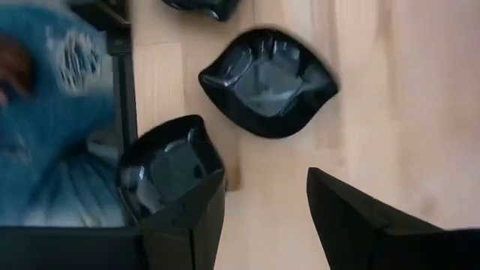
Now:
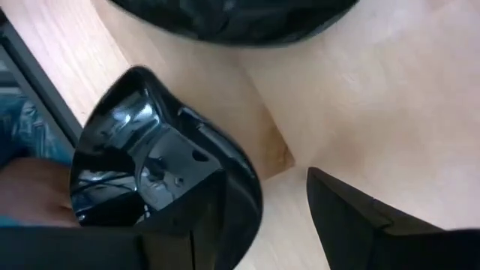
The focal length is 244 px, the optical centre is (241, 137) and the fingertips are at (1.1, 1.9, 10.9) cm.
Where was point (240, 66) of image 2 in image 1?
[238, 138]
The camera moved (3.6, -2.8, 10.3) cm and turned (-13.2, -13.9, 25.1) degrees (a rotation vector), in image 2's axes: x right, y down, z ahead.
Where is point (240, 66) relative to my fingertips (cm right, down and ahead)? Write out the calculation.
In image 1: (238, 138)
Lens distortion: small
With the camera's turn undone = (238, 138) rotated by (13.2, 13.9, -25.1) degrees = (285, 70)
Disparity in x = 285 - 240 = 45 px
Pixels from centre = 285 - 241 = 44 px
Depth = (focal length * move right - pixels from centre * move ahead) / disparity = (244 * 3.6 - 44 * 10.3) / 45 = (878.4 - 453.2) / 45 = 425.2 / 45 = 9.4 cm
Right of the camera = (x - centre x) * depth / focal length = (240 - 241) * 9.4 / 244 = 0.0 cm
Down from the camera = (y - centre y) * depth / focal length = (66 - 137) * 9.4 / 244 = -2.7 cm
Offset = (right, down, depth) - fingertips = (0.0, -2.7, 9.4) - (1.1, 1.9, 10.9) = (-1.1, -4.6, -1.5) cm
Between the fingers? no
